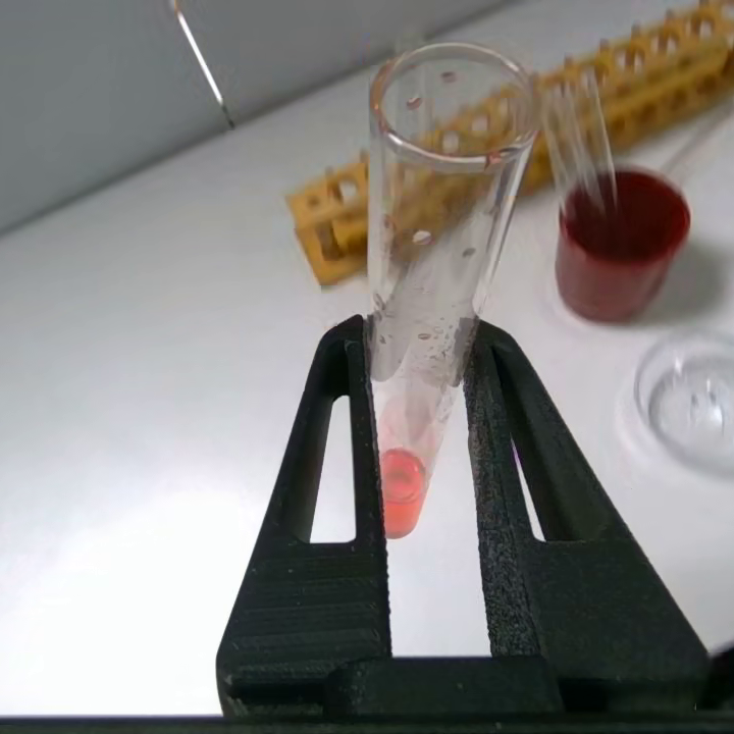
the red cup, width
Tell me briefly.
Probably around 7.9 cm.

